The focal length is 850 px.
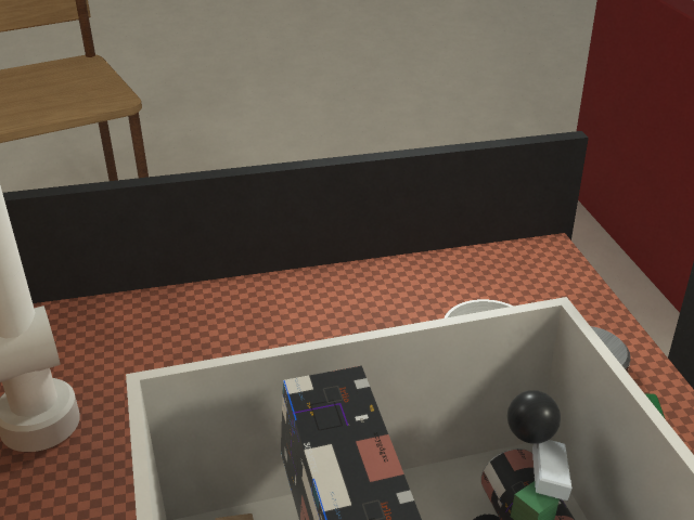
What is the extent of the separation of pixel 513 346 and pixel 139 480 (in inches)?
13.50

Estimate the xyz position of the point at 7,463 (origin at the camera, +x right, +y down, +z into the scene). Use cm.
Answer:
(-32.4, 19.4, 81.7)

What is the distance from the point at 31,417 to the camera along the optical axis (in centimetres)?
81.8

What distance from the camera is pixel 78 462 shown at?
817 millimetres

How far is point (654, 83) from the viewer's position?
215.4 cm

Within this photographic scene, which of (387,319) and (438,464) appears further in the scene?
(387,319)

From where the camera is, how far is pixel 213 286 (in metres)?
1.053

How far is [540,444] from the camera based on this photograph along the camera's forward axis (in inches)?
26.84

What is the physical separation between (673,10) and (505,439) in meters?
1.579

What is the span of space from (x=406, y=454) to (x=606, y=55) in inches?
74.10

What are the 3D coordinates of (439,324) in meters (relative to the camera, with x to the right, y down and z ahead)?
(0.079, 0.055, 0.714)

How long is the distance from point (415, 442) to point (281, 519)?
0.140 meters

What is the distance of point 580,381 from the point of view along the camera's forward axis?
72.1 cm

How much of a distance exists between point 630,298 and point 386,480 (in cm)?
181.6

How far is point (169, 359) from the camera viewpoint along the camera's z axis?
940 mm

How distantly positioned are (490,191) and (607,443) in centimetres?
46.3

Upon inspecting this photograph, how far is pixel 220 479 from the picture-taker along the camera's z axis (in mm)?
743

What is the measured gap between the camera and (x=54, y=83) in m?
2.285

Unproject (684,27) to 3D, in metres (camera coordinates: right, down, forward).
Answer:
(0.805, -0.554, 1.996)
